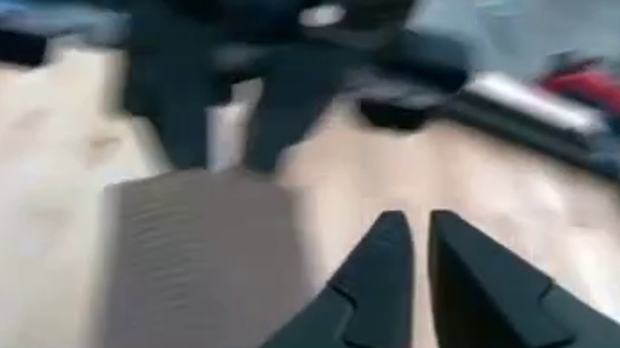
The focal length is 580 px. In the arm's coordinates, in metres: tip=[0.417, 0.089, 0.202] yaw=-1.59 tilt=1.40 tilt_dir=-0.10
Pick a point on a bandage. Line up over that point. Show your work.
Bandage: at (202, 265)
Going straight down, the gripper lands: below the picture
Gap right in the picture ≈ -0.034 m
Gap up in the picture ≈ 0.036 m
Picture right, in the arm's axes = (cos(yaw), sin(yaw)) = (cos(-1.59), sin(-1.59)) = (-0.019, -1.000)
Picture up, in the arm's axes = (-sin(yaw), cos(yaw)) = (1.000, -0.019)
Move = gap right · picture right + gap up · picture up = -0.034 · (-0.019, -1.000) + 0.036 · (1.000, -0.019) = (0.037, 0.033) m
Target = tip + move = (0.417, 0.089) + (0.037, 0.033) = (0.454, 0.122) m
Distance to move = √(0.037² + 0.033²) = 0.050 m
Already lined up (within 0.02 m)? 0.050 ≥ 0.02, so no
